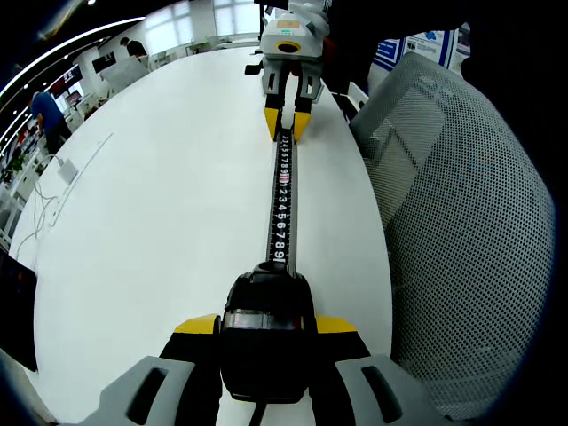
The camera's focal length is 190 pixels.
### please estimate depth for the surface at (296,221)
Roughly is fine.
Approximately 193 millimeters.

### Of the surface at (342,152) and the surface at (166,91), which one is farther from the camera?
The surface at (166,91).

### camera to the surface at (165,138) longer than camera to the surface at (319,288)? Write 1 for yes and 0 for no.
1

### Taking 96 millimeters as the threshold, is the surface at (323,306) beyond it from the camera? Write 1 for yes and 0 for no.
1

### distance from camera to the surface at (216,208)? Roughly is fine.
Approximately 202 millimeters.

